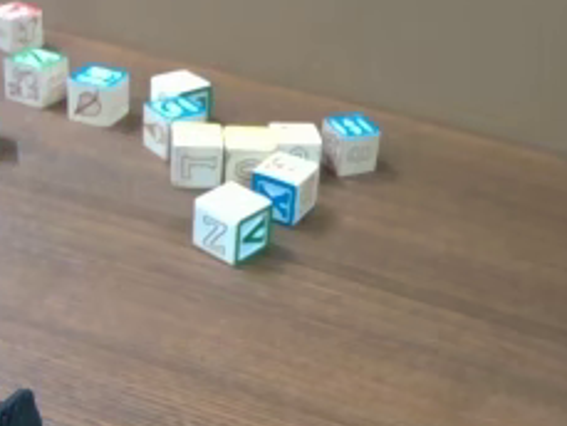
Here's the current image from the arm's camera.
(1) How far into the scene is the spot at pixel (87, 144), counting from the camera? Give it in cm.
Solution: 55.0 cm
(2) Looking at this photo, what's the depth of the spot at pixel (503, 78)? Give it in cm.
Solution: 60.0 cm
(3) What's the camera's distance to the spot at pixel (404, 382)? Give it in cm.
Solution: 37.7 cm
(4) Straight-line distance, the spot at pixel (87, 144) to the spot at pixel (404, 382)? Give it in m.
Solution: 0.279 m
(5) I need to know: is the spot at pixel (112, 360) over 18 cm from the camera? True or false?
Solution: true
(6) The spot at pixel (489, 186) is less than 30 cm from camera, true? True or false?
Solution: false
